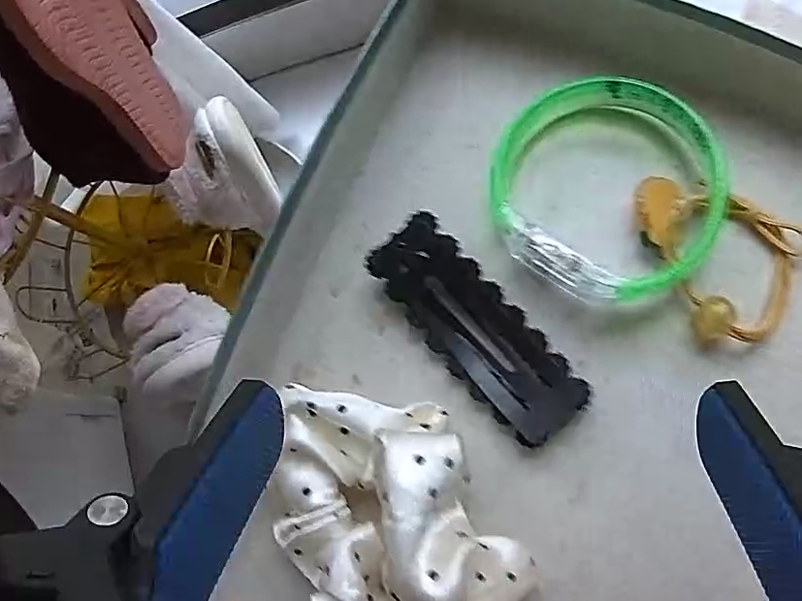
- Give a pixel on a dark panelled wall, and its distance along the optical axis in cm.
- I can't answer that: there isn't a dark panelled wall in the photo.
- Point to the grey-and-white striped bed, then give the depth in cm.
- I can't see the grey-and-white striped bed here.
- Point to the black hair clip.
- x=478, y=330
